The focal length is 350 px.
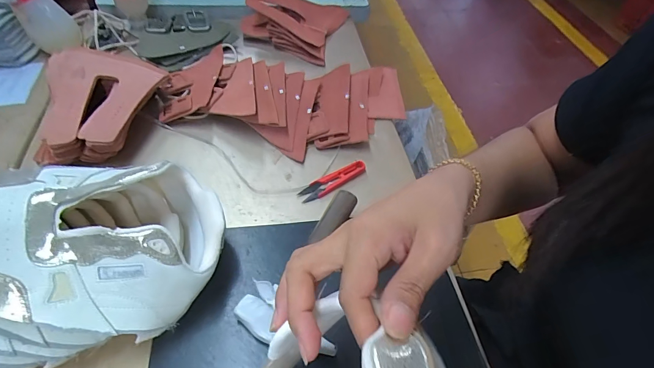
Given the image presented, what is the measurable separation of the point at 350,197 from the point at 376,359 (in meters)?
0.257

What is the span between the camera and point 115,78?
49.1 centimetres

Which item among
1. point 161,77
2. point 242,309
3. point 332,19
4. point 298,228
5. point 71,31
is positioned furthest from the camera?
point 332,19

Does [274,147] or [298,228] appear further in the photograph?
[274,147]

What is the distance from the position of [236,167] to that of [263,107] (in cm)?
9.5

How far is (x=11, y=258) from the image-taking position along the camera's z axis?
0.259 meters

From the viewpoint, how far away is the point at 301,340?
18.7cm

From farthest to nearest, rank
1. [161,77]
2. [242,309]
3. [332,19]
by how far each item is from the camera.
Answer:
1. [332,19]
2. [161,77]
3. [242,309]

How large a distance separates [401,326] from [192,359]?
0.756 feet

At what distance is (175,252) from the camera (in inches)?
11.36

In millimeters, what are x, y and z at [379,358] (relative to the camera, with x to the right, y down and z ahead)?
(25, 82, 167)

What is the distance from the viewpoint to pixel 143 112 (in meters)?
0.523

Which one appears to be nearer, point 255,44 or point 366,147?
point 366,147

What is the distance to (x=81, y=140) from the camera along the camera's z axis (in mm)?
435

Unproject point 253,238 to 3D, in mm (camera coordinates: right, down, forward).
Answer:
(-82, 61, 398)

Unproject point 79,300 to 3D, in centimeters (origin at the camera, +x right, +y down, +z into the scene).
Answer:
(-19.3, 9.1, 27.5)

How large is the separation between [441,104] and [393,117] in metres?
1.311

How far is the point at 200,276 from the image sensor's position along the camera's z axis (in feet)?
1.018

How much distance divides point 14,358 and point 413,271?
1.029 ft

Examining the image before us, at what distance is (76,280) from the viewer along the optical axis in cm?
27.5

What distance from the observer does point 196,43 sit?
2.071 ft

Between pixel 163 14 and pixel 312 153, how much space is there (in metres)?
0.424

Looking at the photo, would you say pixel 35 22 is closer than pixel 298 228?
No
